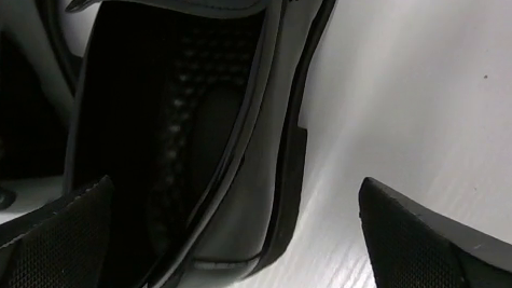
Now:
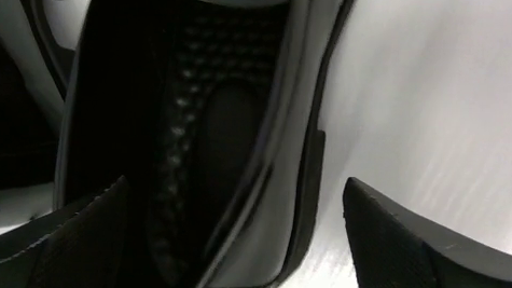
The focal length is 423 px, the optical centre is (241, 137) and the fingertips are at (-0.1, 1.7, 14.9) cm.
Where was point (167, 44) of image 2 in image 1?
[165, 52]
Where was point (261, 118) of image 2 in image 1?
[236, 117]
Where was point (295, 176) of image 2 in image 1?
[273, 167]
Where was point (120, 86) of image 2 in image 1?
[122, 88]
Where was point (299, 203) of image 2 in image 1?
[279, 191]
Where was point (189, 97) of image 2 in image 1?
[184, 98]
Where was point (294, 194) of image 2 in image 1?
[273, 183]
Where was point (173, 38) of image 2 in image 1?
[171, 46]
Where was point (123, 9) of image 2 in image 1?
[124, 21]
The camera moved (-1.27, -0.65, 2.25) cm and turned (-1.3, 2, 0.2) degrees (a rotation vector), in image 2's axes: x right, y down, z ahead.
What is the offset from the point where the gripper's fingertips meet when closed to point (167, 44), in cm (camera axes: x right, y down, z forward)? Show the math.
Same point in image 1: (165, 52)
Lens distortion: small
With the camera's turn undone = (165, 52) rotated by (1.3, -2, -0.2) degrees = (149, 42)
Disparity in x = 149 − 167 = -18 px
Pixels from centre = 149 − 241 = -92 px
Depth = (focal length × move right − pixels from centre × move ahead) / disparity = (423 × (-1.27) − (-92) × 2.25) / (-18) = (-537.21 − (-207)) / (-18) = -330.21 / (-18) = 18.3 cm
Right of the camera = (x − centre x) × depth / focal length = (167 − 241) × 18.3 / 423 = -3.2 cm
Down from the camera = (y − centre y) × depth / focal length = (44 − 137) × 18.3 / 423 = -4.0 cm
From the fingertips = (right, down, depth) − fingertips = (-3.2, -4.0, 18.3) − (-0.1, 1.7, 14.9) = (-3.1, -5.7, 3.4) cm
Between the fingers? no
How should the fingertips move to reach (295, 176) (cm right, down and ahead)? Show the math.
Same point in image 1: (273, 167)
Lens distortion: small
With the camera's turn undone = (273, 167) rotated by (1.3, -2, -0.2) degrees = (258, 157)
Disparity in x = 258 − 295 = -37 px
Pixels from centre = 258 − 241 = 17 px
Depth = (focal length × move right − pixels from centre × move ahead) / disparity = (423 × (-1.27) − 17 × 2.25) / (-37) = (-537.21 − 38.25) / (-37) = -575.46 / (-37) = 15.6 cm
Right of the camera = (x − centre x) × depth / focal length = (295 − 241) × 15.6 / 423 = 2.0 cm
Down from the camera = (y − centre y) × depth / focal length = (176 − 137) × 15.6 / 423 = 1.4 cm
From the fingertips = (right, down, depth) − fingertips = (2.0, 1.4, 15.6) − (-0.1, 1.7, 14.9) = (2.1, -0.3, 0.7) cm
Between the fingers? maybe
